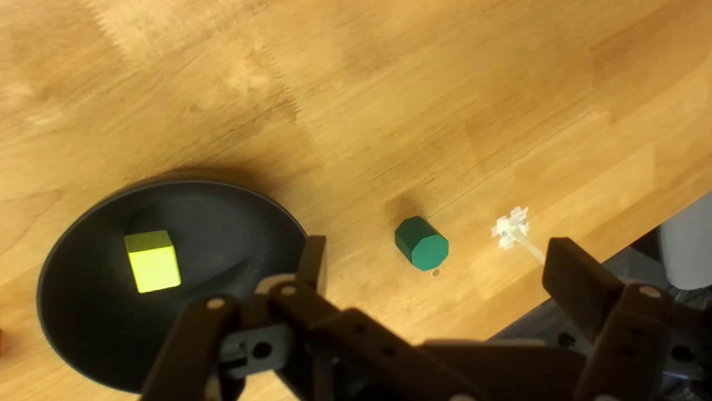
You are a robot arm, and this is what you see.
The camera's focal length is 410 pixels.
Question: To push the yellow block @ (156, 264) off the nearer of the photo's left and right edges, which side of it do I poke, left or right?
Answer: right

Question: With pixel x increasing to the right, is the black bowl @ (217, 223)'s x-coordinate minus the image centre's x positive or negative?
Answer: negative

Question: If I put my fingers on the left side of the green block @ (423, 245), from the camera's view, are they between the green block @ (423, 245) and the yellow block @ (156, 264)?
Answer: yes

